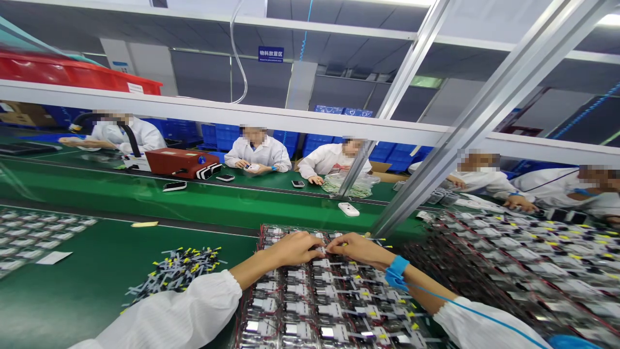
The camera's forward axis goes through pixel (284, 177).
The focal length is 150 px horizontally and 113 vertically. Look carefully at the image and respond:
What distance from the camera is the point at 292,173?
1.105 m

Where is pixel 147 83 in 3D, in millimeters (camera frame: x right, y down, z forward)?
(-423, -384, 471)

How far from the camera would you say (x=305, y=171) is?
1.052 metres

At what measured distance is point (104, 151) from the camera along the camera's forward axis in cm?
124.1

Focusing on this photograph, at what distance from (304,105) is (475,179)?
3.764m

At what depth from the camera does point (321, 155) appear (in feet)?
3.505

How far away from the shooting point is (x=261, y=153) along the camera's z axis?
1112 millimetres

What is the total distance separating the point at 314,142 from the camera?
10.710ft

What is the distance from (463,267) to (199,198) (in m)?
1.027

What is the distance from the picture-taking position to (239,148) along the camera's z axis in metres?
1.123

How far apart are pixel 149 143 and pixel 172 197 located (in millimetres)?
567

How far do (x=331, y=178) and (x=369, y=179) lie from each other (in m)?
0.210

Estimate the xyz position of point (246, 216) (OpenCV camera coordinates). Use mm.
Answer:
(-224, 310, 913)

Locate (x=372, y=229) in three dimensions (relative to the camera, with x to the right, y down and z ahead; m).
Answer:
(0.276, 0.217, 0.474)

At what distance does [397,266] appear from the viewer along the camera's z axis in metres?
0.246

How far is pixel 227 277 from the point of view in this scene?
0.245m

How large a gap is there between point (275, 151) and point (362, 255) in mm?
955

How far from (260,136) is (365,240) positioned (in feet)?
3.339
